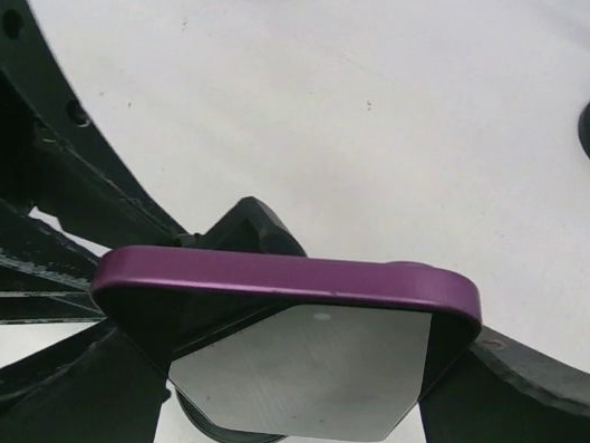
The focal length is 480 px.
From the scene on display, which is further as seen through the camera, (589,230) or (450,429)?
(589,230)

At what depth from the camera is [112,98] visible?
0.50 m

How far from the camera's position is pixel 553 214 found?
0.40 m

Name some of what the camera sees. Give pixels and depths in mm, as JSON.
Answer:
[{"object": "phone", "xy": [292, 301], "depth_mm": 92}]

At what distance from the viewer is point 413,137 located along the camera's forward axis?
0.45 m

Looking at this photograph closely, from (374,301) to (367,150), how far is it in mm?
369

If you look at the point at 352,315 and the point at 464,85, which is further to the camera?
the point at 464,85

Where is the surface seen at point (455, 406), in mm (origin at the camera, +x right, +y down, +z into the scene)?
(36, 42, 107)

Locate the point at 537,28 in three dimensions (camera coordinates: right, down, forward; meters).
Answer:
(0.249, -0.198, 0.498)

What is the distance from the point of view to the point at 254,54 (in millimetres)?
515

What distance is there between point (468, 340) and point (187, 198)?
1.212 ft

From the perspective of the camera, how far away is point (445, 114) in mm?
457

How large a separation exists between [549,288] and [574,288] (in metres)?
0.02

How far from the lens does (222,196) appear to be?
435 mm

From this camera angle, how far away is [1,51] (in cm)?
13.3

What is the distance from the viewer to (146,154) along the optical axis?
46.4 centimetres

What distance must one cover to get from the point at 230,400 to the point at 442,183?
324 millimetres

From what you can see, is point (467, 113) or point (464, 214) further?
point (467, 113)
